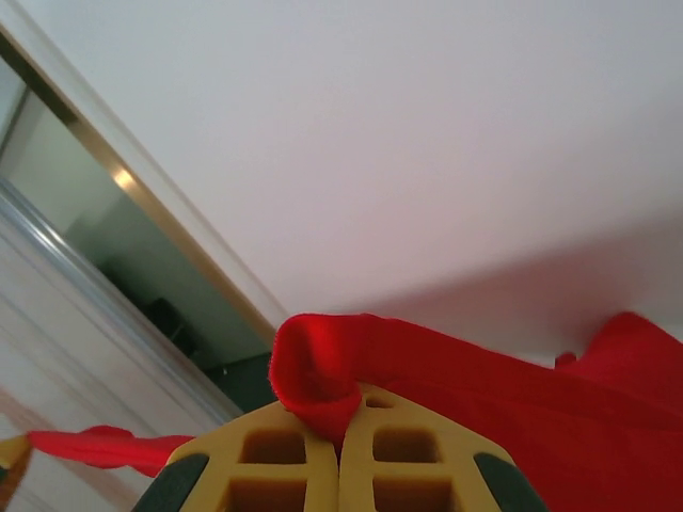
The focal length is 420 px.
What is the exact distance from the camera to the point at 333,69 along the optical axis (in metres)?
0.502

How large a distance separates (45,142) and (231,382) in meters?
2.334

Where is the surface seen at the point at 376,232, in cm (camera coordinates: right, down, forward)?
(5.5, -3.2, 61.9)

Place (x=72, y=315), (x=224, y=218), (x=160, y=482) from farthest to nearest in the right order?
(x=72, y=315), (x=224, y=218), (x=160, y=482)

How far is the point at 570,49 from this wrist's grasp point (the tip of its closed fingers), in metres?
0.445

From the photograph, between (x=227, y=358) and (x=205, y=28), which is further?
(x=227, y=358)

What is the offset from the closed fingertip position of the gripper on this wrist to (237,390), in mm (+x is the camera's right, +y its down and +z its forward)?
(-844, 1109, 3389)

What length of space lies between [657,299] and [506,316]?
0.599ft

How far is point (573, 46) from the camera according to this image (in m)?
0.400

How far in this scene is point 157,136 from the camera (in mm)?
678

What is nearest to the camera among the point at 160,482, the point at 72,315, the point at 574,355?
the point at 160,482

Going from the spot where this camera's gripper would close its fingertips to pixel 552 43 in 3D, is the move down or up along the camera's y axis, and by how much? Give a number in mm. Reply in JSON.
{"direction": "up", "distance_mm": 238}

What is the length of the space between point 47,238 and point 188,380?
16.16 inches

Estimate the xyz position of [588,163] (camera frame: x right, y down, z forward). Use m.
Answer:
(0.270, -0.097, 0.452)

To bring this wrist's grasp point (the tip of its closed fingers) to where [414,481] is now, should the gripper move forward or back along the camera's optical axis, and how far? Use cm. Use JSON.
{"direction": "back", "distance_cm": 3.5}

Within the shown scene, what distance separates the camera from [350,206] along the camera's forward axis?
2.003ft

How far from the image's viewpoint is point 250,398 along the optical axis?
3.263 m

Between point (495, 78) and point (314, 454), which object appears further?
point (495, 78)

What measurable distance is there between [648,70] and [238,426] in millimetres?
484

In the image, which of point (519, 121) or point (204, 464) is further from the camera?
point (519, 121)

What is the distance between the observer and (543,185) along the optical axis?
19.05 inches

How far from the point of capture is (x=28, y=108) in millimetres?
2781

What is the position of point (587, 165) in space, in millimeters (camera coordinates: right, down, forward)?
(270, -95, 454)

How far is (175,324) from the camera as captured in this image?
3.738 metres

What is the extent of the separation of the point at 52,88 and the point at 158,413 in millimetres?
647

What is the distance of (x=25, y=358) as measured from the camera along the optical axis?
29.74 inches

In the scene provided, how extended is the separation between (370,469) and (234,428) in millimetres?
25
